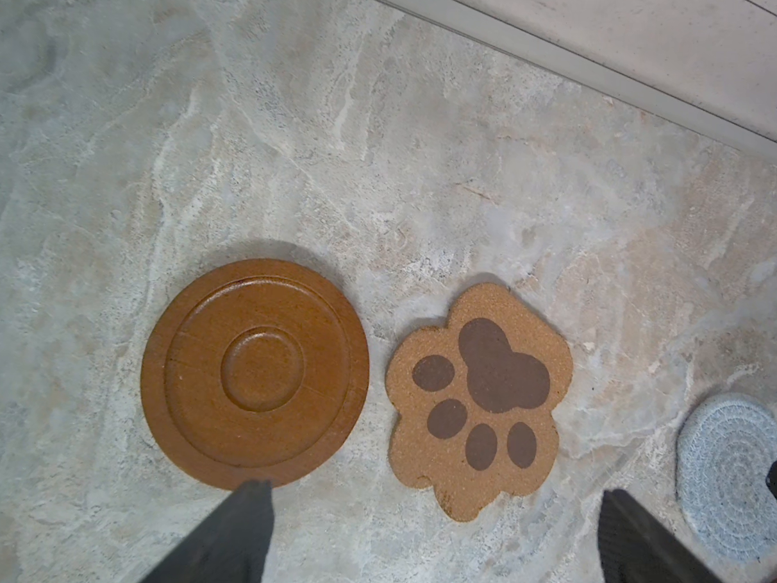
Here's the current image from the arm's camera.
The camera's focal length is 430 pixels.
Is the paw coaster more than 9.6 inches in width?
a. No
b. Yes
Answer: a
Estimate the true distance between the paw coaster near (479, 399) and the brown disc near (255, 372).
a. 5 inches
b. 3 inches
Answer: a
